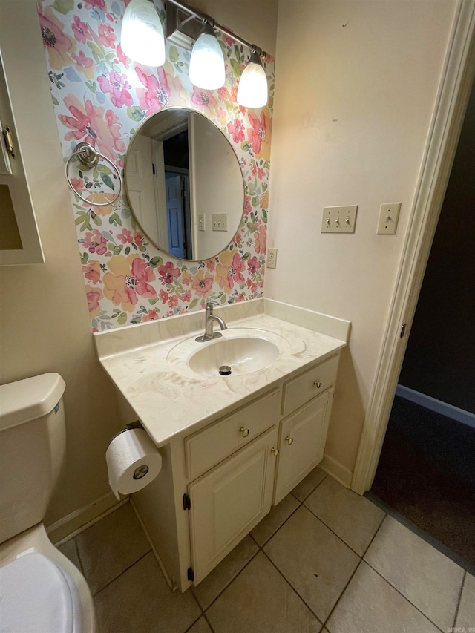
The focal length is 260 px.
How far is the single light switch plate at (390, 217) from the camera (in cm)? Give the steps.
Endpoints: (391, 203), (386, 235)
True size ~ 11.9 cm
Size in the image = sqrt((391 - 386)**2 + (235 - 203)**2) = 32 px
Depth = focal length * true size / size in the image = 260 * 11.9 / 32 = 96.7 cm
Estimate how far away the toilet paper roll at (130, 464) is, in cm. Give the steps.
Endpoints: (117, 435), (145, 487)
True size ~ 15.5 cm
Size in the image = sqrt((145 - 117)**2 + (487 - 435)**2) = 59 px
Depth = focal length * true size / size in the image = 260 * 15.5 / 59 = 68.3 cm
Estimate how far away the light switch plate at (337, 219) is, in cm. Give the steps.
Endpoints: (321, 219), (356, 219)
True size ~ 14.3 cm
Size in the image = 356 - 321 = 35 px
Depth = focal length * true size / size in the image = 260 * 14.3 / 35 = 106.2 cm
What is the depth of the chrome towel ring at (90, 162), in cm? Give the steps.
Endpoints: (68, 158), (119, 198)
True size ~ 20.0 cm
Size in the image = sqrt((119 - 68)**2 + (198 - 158)**2) = 65 px
Depth = focal length * true size / size in the image = 260 * 20.0 / 65 = 80.0 cm
